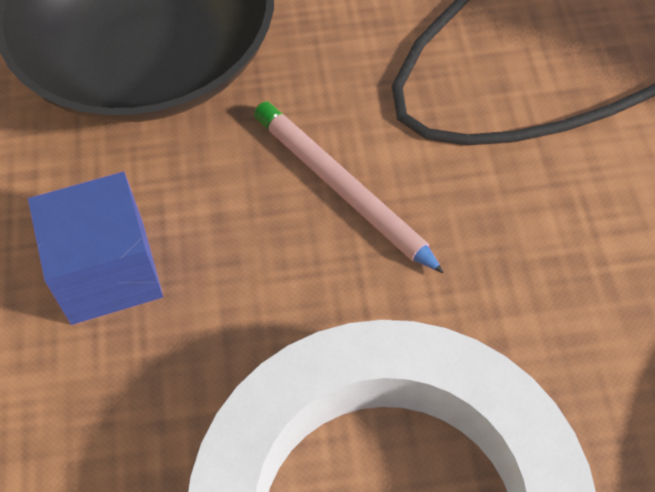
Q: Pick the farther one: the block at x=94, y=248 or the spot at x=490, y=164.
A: the spot at x=490, y=164
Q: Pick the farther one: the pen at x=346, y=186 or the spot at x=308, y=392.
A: the pen at x=346, y=186
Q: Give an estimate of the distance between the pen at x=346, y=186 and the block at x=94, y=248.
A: 91 millimeters
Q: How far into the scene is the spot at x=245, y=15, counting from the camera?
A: 371 millimeters
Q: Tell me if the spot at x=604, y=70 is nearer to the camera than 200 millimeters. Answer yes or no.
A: no
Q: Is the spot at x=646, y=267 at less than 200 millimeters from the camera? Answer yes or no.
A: no
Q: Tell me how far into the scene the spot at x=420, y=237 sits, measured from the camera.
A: 326 millimeters
